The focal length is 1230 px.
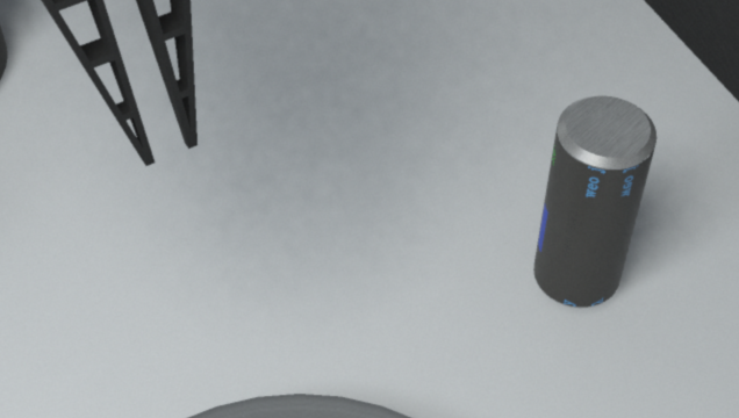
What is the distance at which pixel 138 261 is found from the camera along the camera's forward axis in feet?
2.501

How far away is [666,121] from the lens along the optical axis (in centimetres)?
83.7

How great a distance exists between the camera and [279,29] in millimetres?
896

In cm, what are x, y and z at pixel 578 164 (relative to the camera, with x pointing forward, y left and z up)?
(64.3, -10.9, 2.3)

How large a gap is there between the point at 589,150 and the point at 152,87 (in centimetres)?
34.8

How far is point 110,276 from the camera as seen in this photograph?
0.755 m

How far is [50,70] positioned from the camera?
0.870 m

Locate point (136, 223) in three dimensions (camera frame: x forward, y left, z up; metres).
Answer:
(0.782, 0.147, -0.009)

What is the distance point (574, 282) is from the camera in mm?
716

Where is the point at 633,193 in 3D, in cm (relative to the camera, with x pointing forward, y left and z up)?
(66.0, -14.2, 0.8)

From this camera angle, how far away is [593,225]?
2.210 ft

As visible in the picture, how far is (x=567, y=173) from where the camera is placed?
0.655m

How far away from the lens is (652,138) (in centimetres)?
64.7
